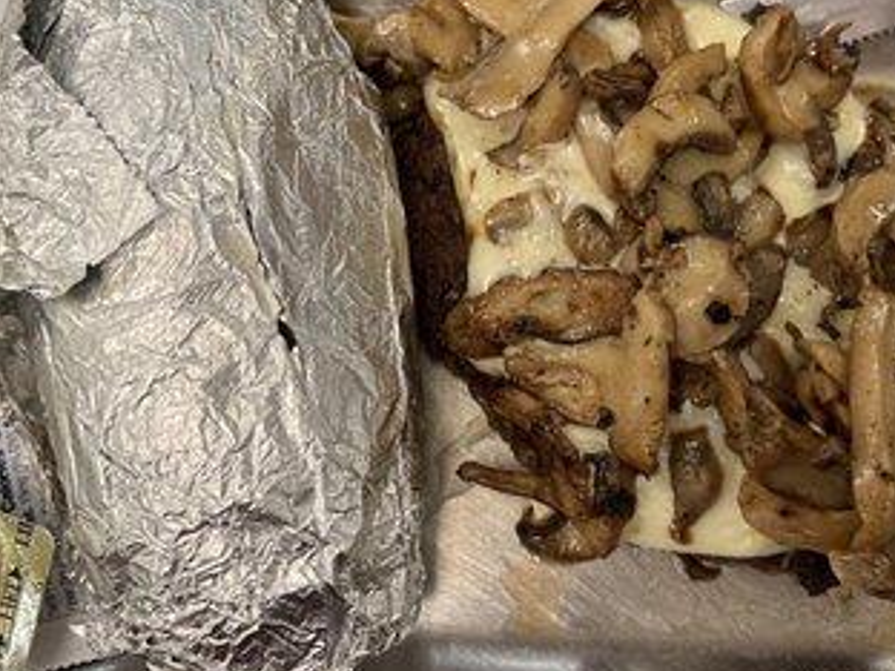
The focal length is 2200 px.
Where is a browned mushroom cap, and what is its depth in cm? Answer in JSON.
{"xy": [890, 411], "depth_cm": 40.0}
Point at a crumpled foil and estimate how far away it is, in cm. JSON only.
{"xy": [202, 316], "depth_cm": 39.3}
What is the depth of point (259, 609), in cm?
39.9
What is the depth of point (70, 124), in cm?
39.8
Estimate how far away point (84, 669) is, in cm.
44.1
